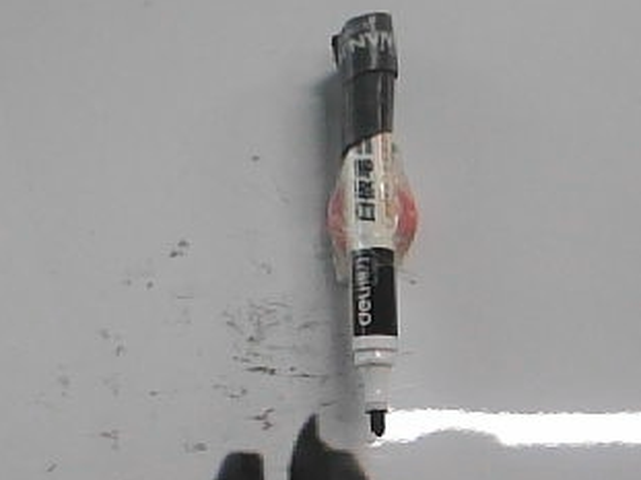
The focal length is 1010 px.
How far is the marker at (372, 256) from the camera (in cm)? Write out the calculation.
Real size ≈ 13.5 cm
Opposite edges: (372, 13), (372, 433)
Size in the image = 433 - 13 = 420 px
Depth = focal length * real size / size in the image = 1010 * 13.5 / 420 = 32.5 cm
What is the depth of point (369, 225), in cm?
32.0
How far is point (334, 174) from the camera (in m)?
0.350
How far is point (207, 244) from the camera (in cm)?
34.6
